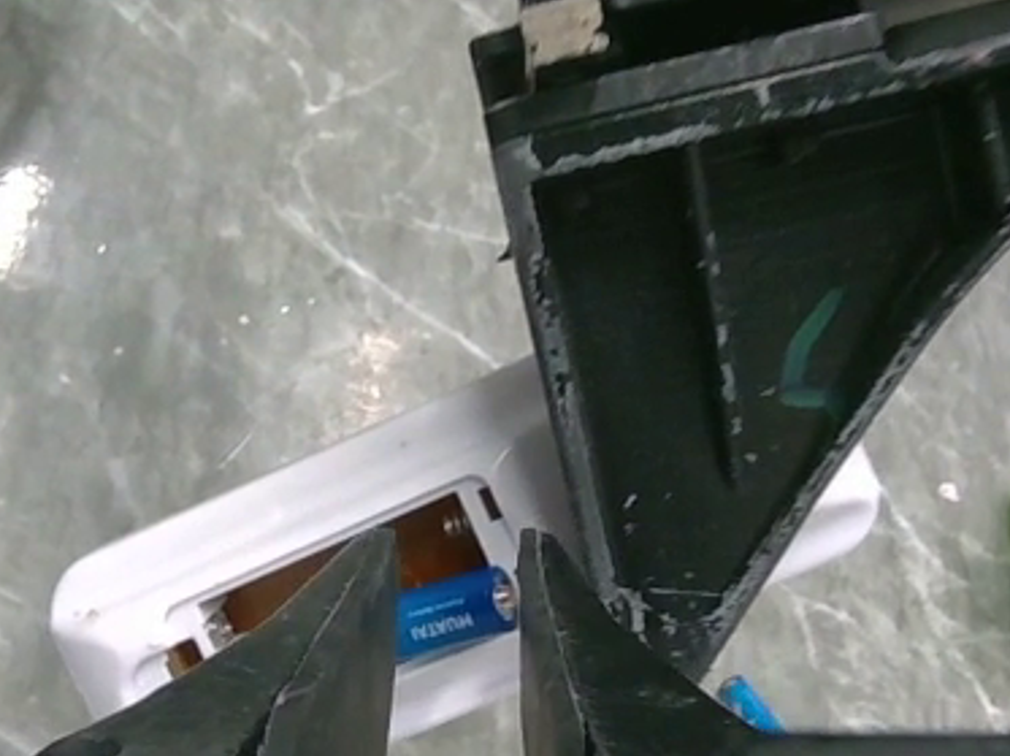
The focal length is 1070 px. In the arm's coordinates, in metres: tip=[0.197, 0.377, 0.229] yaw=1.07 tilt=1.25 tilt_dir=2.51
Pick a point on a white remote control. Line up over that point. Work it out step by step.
White remote control: at (228, 573)
Spot straight below the gripper: (414, 586)
Gap right in the picture ~ -0.027 m
Gap up in the picture ~ 0.002 m
Picture right, in the arm's axes = (cos(yaw), sin(yaw)) = (cos(1.07), sin(1.07)) = (0.480, 0.877)
Picture up, in the arm's axes = (-sin(yaw), cos(yaw)) = (-0.877, 0.480)
Move = gap right * picture right + gap up * picture up = -0.027 * (0.480, 0.877) + 0.002 * (-0.877, 0.480) = (-0.015, -0.023) m
Goal = tip + move = (0.197, 0.377) + (-0.015, -0.023) = (0.182, 0.354) m
Distance to move = sqrt((-0.015)**2 + (-0.023)**2) = 0.027 m
Lined up before moving (within 0.02 m)? 0.027 >= 0.02, so no
